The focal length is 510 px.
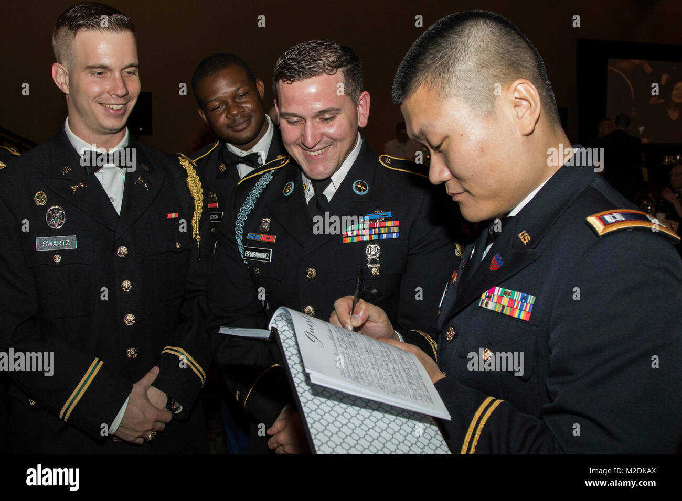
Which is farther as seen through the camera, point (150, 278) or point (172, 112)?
point (172, 112)

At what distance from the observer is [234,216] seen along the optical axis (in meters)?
1.83

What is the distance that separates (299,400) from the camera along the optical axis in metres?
0.90

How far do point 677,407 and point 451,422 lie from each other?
401 millimetres

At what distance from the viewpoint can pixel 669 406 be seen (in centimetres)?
88

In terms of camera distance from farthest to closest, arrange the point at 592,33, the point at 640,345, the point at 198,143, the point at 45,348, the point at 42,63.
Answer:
the point at 592,33
the point at 42,63
the point at 198,143
the point at 45,348
the point at 640,345

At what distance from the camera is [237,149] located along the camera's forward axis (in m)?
2.84

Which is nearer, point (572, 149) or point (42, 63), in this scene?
point (572, 149)

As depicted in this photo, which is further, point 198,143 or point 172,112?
point 172,112

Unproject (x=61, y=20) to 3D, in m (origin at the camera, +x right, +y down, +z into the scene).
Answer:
(-0.92, -0.76, 1.70)

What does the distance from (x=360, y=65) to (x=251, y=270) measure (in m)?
0.78

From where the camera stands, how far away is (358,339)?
1067 mm

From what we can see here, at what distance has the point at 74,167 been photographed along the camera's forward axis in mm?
1696

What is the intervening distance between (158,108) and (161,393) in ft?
19.7

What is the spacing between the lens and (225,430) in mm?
2635

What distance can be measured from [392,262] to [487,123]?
657 millimetres

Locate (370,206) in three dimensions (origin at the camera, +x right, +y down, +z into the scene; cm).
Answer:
(10, -14, 168)

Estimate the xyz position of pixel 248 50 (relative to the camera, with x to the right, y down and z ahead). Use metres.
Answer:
(-1.30, -2.81, 7.20)

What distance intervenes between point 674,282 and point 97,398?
1562mm

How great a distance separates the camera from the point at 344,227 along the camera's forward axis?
167 cm

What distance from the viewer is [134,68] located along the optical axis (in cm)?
178

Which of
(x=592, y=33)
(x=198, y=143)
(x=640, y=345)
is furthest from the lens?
(x=592, y=33)

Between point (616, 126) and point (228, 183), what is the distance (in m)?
7.56
